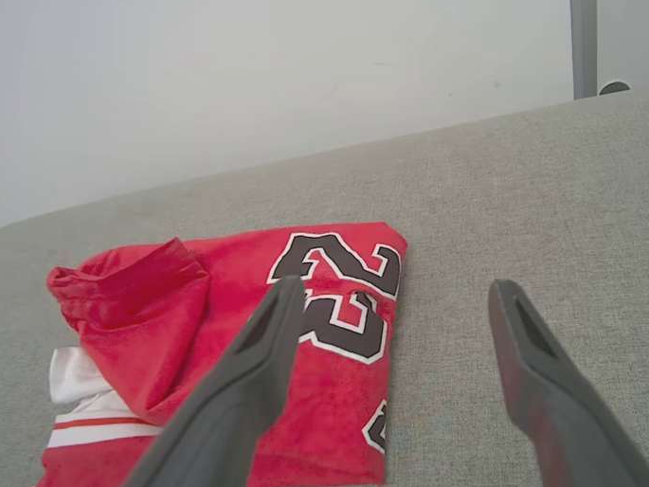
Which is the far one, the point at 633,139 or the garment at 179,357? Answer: The point at 633,139
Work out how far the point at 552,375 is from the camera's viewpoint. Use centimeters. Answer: ~7.5 centimeters
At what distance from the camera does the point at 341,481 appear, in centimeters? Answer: ~22.2 centimeters
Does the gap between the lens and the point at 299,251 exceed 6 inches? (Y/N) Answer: Y
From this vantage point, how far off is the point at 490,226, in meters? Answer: ~0.303 meters
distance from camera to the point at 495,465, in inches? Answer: ~7.9 inches
